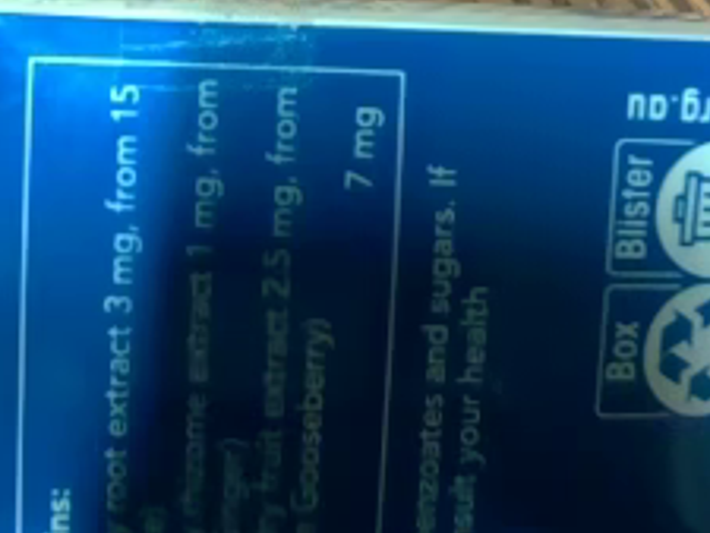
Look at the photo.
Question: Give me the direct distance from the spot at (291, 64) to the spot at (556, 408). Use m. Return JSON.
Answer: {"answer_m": 0.029}

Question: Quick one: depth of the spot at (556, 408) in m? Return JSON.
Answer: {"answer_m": 0.072}

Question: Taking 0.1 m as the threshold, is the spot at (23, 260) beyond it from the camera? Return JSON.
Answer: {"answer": false}

